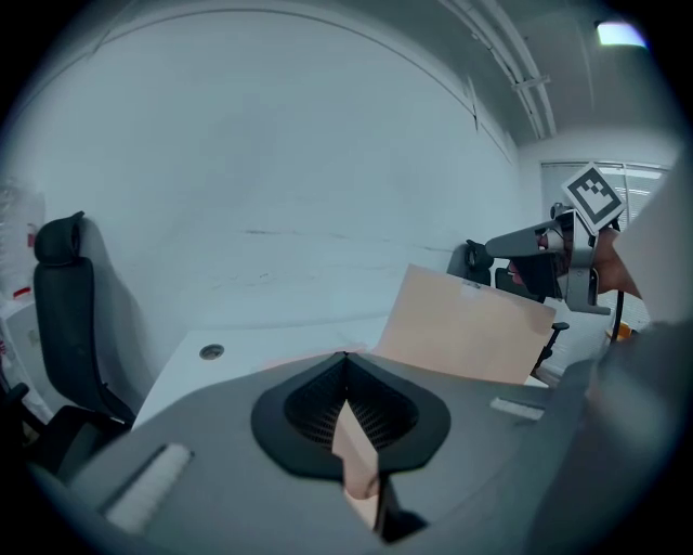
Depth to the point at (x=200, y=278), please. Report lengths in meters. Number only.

0.395

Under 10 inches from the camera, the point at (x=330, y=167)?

no

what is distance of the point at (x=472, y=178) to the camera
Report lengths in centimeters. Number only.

80.5

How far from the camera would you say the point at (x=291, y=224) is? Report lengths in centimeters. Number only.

47.8

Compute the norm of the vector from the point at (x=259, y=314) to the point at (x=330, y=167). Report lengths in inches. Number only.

21.2

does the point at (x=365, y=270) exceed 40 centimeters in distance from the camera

yes

